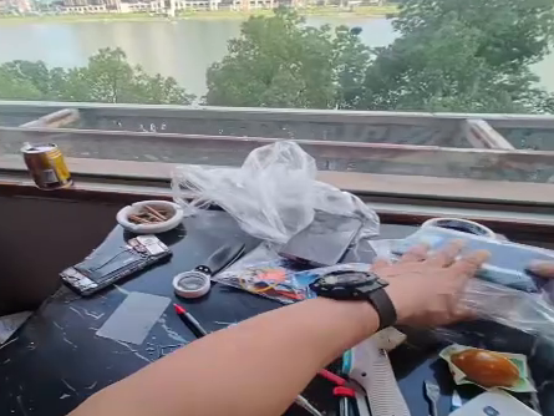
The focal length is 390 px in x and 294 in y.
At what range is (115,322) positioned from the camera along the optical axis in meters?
0.390

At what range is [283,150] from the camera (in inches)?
21.84

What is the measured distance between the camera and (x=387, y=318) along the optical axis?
29.3cm

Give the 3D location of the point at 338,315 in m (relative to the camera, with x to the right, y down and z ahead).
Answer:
(0.040, 0.094, 0.256)

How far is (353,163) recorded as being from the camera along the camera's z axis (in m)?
0.817

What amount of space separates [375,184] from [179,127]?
63.2 centimetres

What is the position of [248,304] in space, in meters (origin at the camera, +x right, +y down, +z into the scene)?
(-0.035, 0.156, 0.459)

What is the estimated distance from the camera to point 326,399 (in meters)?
0.333

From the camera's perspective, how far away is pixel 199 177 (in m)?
0.594

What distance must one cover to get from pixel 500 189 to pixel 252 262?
552 mm

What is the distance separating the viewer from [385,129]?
111.8 centimetres

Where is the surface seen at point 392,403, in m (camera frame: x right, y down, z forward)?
(0.095, 0.215, 0.315)

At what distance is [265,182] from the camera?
56.6cm

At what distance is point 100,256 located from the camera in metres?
0.490
